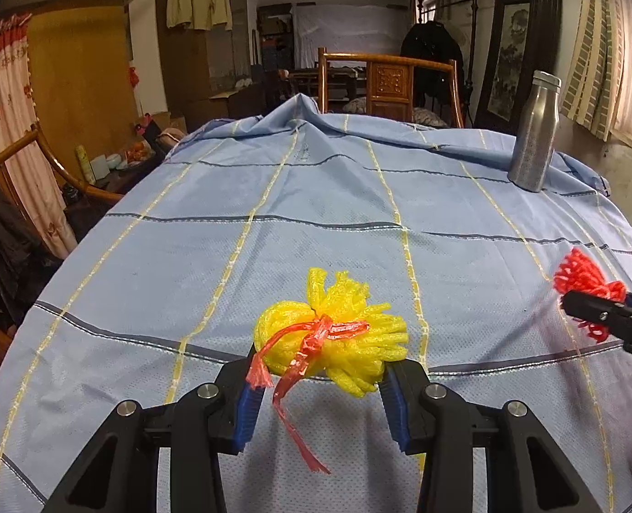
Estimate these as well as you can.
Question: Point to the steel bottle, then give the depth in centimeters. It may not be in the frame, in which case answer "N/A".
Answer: column 535, row 132, 31.5 centimeters

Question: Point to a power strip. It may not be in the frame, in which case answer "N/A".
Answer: N/A

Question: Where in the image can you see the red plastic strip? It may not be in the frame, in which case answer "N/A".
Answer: column 309, row 354

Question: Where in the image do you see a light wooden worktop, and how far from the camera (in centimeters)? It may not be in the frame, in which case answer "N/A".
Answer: N/A

